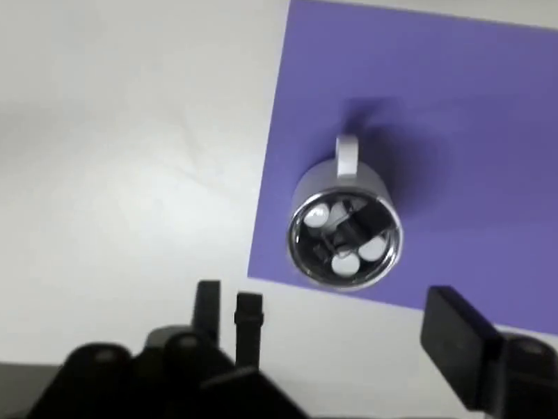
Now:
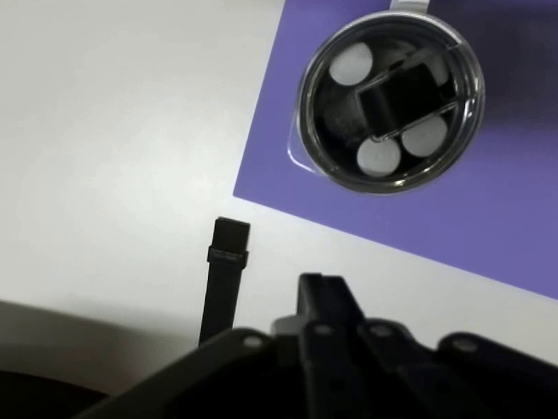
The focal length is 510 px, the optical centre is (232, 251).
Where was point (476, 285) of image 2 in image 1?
hidden
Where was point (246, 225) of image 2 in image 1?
[260, 296]
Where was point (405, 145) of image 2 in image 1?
[361, 255]
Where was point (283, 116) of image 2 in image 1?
[276, 220]
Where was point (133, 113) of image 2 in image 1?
[167, 227]
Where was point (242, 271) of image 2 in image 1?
[261, 327]
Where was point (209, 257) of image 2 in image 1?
[235, 320]
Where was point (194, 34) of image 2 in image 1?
[205, 172]
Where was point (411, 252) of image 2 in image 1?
[382, 300]
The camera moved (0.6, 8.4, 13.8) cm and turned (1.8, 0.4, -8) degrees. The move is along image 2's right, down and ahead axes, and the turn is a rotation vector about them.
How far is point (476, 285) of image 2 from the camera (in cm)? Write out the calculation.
In image 1: hidden, so can't triangulate
Depth by eye ≈ 36.8 cm
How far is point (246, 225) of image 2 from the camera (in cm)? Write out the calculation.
In image 1: (260, 296)
Lens distortion: small
Without the rotation = (260, 296) rotated by (-1.8, -0.4, 8) degrees = (249, 315)
Disparity in y = 315 - 225 = 90 px
Pixels from centre = 315 - 251 = 64 px
Depth = (focal length * move down - pixels from centre * move ahead) / disparity = (510 * 8.4 - 64 * 13.8) / 90 = (4284 - 883.2) / 90 = 3400.8 / 90 = 37.8 cm
